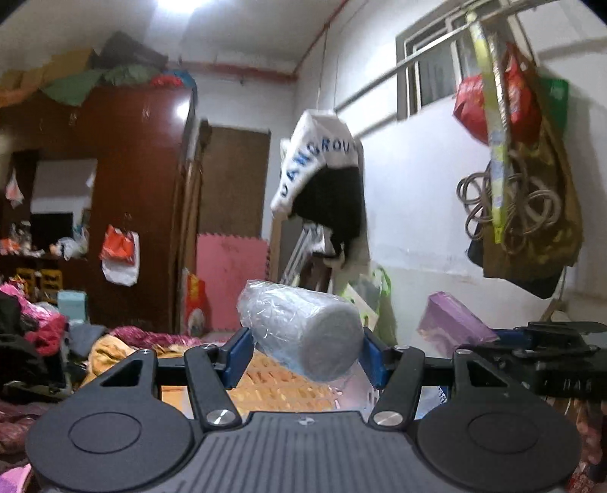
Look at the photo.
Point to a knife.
No knife visible

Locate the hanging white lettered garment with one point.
x=317, y=151

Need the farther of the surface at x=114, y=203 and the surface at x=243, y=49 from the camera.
surface at x=243, y=49

